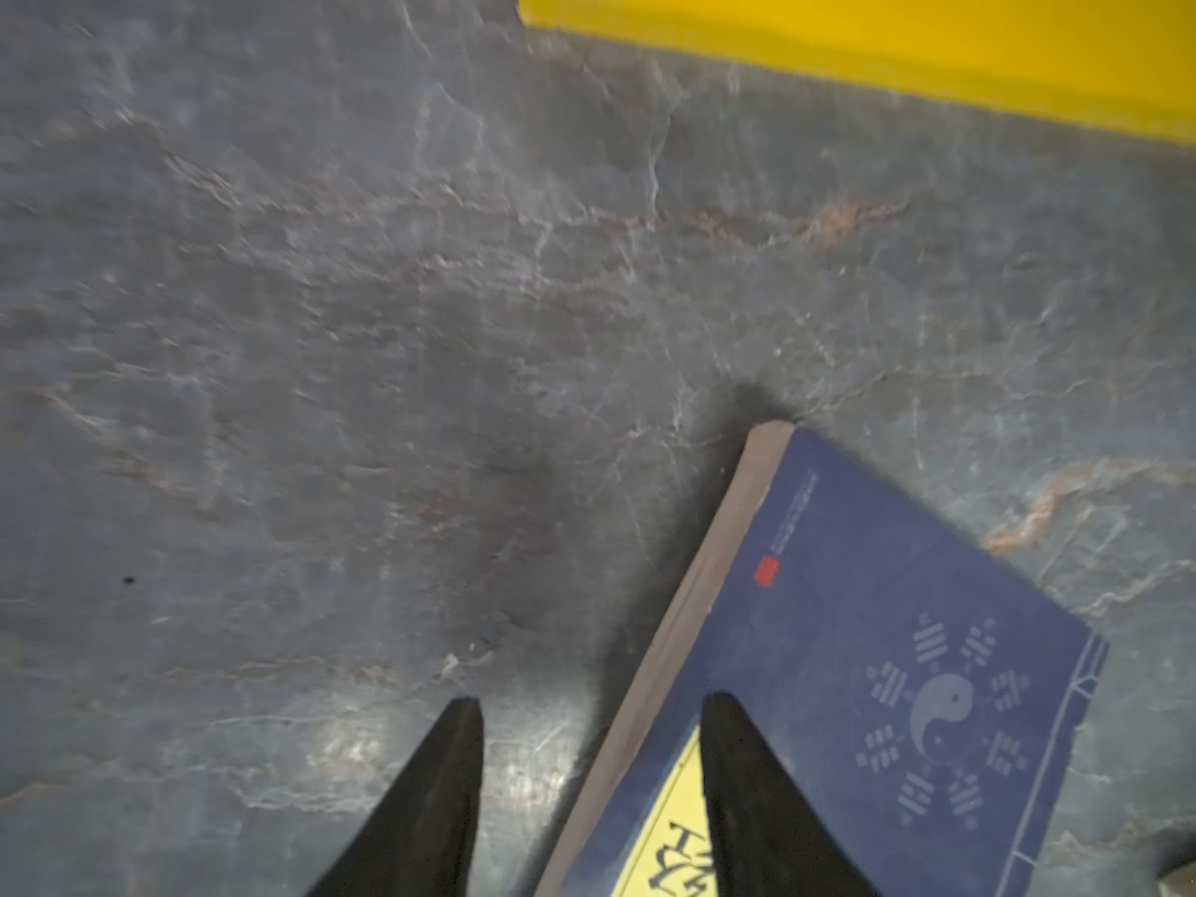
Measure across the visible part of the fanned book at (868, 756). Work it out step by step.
True size ~ 13.2 cm
Edges: (648, 651), (1042, 840)
Apparent size = sqrt((1042 - 648)**2 + (840 - 651)**2) = 437 px
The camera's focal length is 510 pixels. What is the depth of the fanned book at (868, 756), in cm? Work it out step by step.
Distance from the camera = focal length * true size / apparent size = 510 * 13.2 / 437 = 15.4 cm
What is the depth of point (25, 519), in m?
0.125
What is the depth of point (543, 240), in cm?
15.0
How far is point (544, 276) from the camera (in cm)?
14.9
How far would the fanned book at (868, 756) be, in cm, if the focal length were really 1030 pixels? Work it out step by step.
Distance from the camera = focal length * true size / apparent size = 1030 * 13.2 / 437 = 31.1 cm
